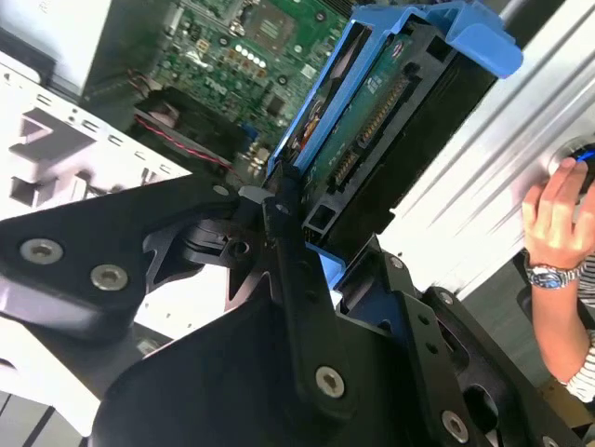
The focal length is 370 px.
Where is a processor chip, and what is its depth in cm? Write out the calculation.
Location: (271, 27)
Edge pixels: (253, 16), (289, 39)
Apparent size = √((289 - 253)² + (39 - 16)²) = 43 px
Actual size ≈ 4.3 cm
Depth = focal length × actual size / apparent size = 370 × 4.3 / 43 = 37.0 cm
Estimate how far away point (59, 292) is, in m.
0.060
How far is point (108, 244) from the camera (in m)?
0.073
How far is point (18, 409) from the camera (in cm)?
110.1
